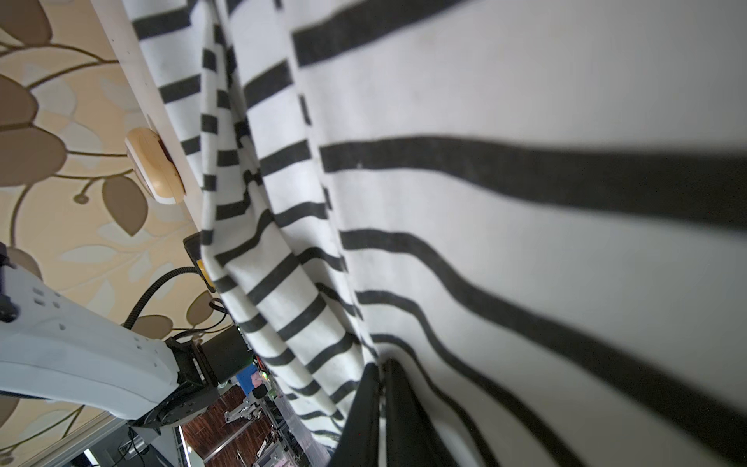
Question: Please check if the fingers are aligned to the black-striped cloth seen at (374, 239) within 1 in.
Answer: no

